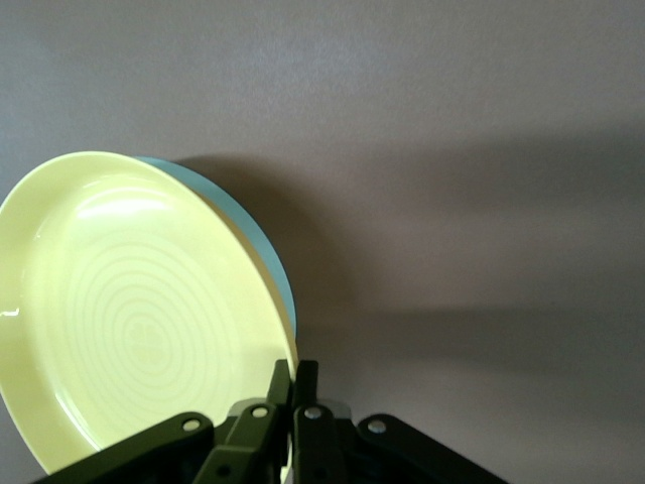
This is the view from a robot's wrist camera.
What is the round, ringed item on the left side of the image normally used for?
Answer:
It is normally used for serving or holding food.
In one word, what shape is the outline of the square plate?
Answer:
Round
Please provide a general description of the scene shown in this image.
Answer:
A black gripper with closed fingers appears at the bottom of the view, in front of a plain grey surface. On the left is a glossy yellow plate with faint concentric rings, and a blue rounded object is partly visible behind it. Soft dark shadows extend across the surface to the right.
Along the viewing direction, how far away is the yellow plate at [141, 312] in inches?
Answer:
about 7.6 inches
